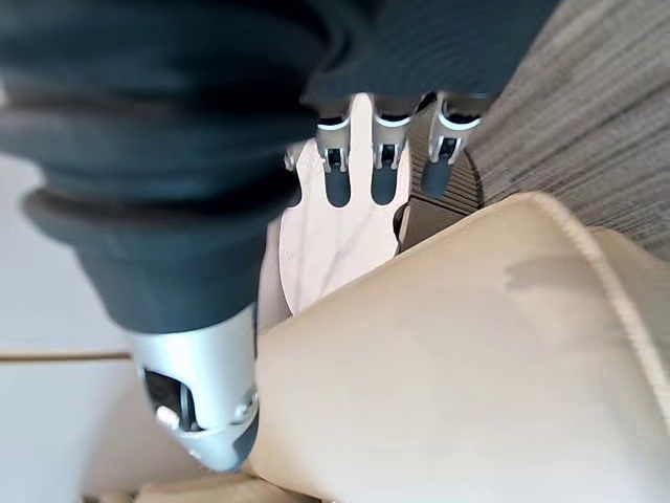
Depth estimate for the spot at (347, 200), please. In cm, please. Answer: Looks like 18.8 centimeters.
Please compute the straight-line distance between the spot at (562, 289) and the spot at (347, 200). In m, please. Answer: Roughly 0.148 meters.
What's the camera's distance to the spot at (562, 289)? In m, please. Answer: Its depth is about 0.210 meters.
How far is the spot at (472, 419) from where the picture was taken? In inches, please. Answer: Close to 9.7 inches.
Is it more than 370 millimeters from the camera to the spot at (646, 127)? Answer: Yes.
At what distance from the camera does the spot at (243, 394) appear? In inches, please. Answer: Looks like 2.5 inches.
